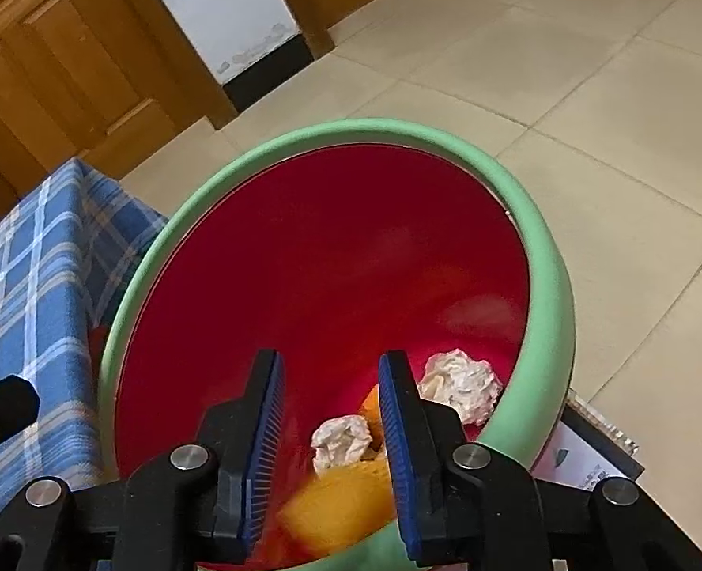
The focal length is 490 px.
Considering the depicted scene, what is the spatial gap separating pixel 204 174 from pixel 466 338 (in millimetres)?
1288

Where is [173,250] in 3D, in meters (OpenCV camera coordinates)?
(-0.109, -0.020, 0.287)

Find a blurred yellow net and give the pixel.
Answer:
[331,512]

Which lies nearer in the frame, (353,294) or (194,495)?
(194,495)

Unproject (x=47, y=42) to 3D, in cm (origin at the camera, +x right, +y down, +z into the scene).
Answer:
(-107.6, -83.5, 132.3)

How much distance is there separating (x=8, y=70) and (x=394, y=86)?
1.369 m

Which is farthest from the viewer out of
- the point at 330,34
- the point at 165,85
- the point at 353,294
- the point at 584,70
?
the point at 330,34

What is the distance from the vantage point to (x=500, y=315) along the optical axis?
32.8cm

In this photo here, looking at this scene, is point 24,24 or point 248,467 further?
point 24,24

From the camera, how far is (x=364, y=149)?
260mm

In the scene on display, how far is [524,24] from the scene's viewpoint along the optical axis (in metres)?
1.281

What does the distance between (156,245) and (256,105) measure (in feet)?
4.911

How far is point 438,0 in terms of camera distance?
1600 mm

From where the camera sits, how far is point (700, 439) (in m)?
0.506

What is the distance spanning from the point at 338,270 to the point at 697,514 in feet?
1.825

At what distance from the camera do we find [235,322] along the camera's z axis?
1.075 ft

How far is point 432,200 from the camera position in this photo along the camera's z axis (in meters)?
0.261

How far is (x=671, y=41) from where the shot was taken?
967mm

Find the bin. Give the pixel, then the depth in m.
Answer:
(347,133), 0.257 m
